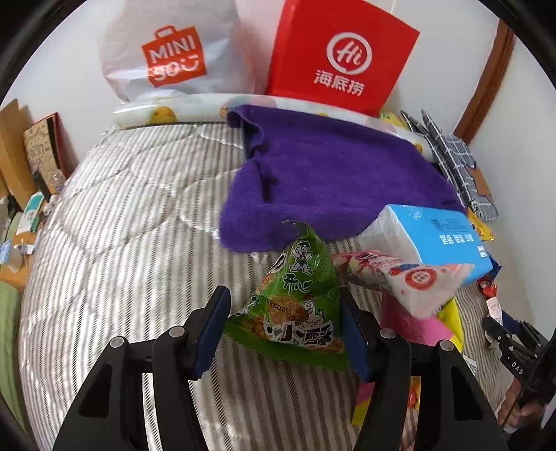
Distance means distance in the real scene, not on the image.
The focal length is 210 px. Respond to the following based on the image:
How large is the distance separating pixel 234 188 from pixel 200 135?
16.5 centimetres

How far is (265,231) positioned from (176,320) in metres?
0.091

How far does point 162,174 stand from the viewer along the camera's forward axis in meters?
0.202

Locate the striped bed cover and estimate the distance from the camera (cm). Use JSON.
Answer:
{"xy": [122, 226], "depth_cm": 15.4}

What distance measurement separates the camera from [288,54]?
252 millimetres

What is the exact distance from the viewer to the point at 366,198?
9.47 inches

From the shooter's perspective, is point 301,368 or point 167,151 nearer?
point 301,368

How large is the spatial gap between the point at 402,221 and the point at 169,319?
187mm

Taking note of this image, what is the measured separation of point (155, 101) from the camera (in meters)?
0.226

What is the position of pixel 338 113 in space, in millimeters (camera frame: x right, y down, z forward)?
(95, -206, 305)

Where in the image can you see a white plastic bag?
(170, 56)

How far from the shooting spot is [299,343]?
94mm

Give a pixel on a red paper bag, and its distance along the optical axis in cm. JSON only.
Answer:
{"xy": [344, 59], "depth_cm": 26.1}

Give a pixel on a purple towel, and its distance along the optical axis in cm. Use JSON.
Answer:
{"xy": [330, 173], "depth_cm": 25.5}

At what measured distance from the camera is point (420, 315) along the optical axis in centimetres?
6.6

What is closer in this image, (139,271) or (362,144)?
(139,271)

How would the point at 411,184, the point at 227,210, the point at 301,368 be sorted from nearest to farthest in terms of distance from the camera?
the point at 301,368 → the point at 227,210 → the point at 411,184

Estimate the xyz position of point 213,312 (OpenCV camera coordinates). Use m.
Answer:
(-0.030, 0.034, 0.087)

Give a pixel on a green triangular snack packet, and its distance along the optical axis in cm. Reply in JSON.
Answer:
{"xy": [299, 274], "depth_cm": 9.2}

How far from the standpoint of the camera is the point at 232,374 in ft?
0.367

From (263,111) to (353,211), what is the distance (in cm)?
20.2

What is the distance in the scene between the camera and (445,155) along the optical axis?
0.351 meters
